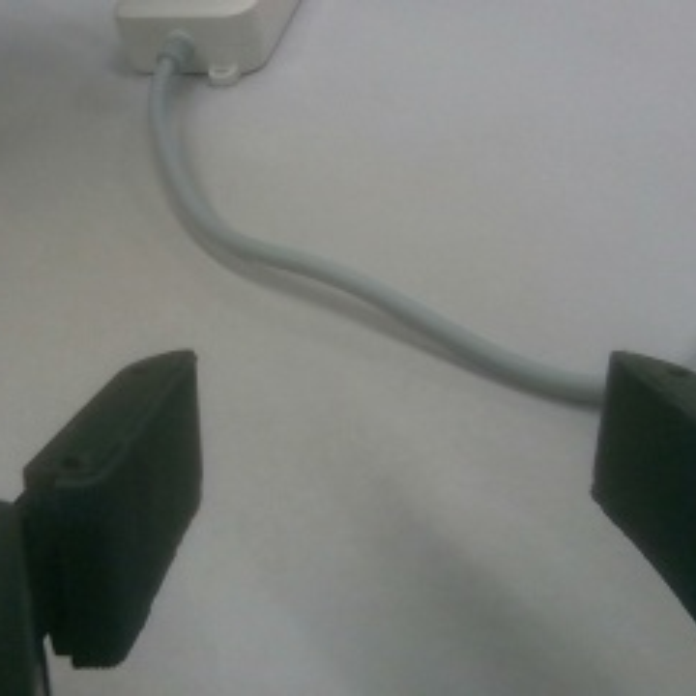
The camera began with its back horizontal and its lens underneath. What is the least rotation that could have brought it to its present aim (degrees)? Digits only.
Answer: 37
